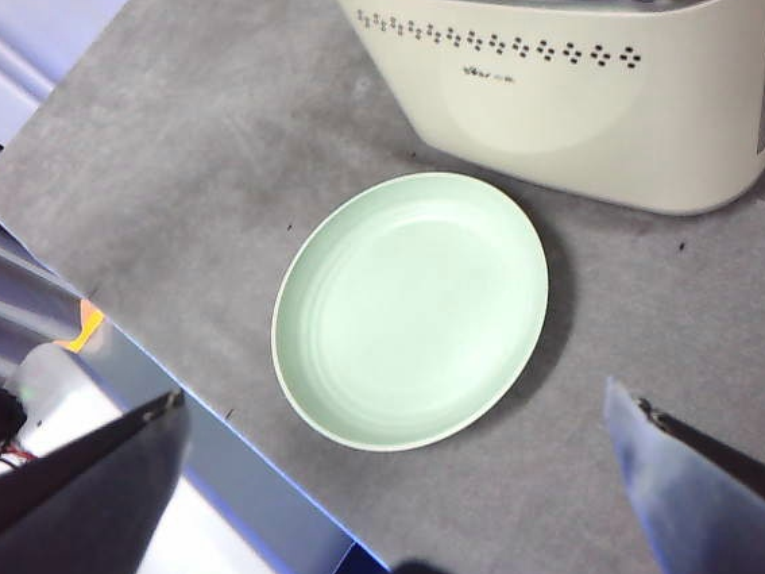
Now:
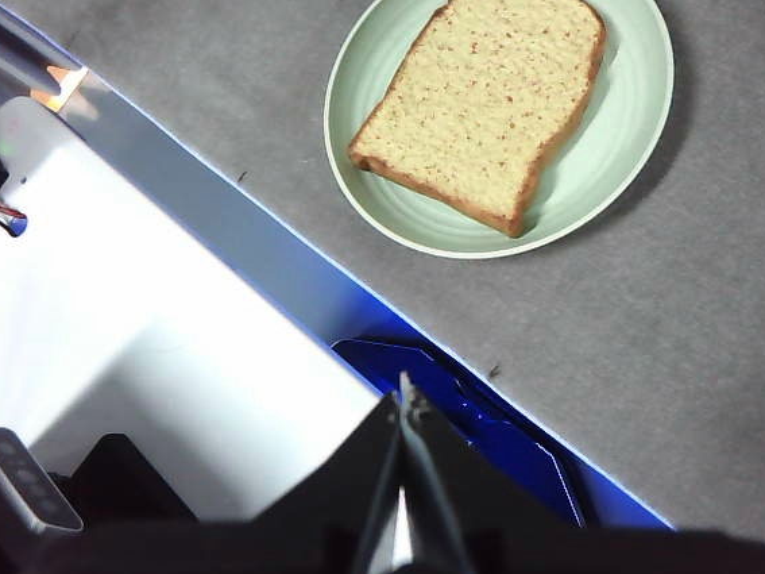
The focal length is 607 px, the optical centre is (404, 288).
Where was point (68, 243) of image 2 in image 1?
hidden
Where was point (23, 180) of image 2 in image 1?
[39, 423]
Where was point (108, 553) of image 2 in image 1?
on the gripper
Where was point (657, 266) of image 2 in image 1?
[611, 498]
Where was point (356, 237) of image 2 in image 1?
[331, 471]
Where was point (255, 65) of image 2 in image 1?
[246, 310]
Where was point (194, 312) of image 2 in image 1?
[179, 554]
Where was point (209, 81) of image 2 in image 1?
[207, 325]
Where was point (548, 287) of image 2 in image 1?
[510, 521]
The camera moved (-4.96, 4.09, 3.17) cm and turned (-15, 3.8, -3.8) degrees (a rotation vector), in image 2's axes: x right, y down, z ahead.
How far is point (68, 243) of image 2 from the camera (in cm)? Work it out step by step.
Match in image 1: hidden, so can't triangulate
Depth ≈ 44.9 cm
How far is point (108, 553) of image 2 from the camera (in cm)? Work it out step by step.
Match in image 1: it moves with the camera, so can't triangulate
Depth ≈ 5.4 cm
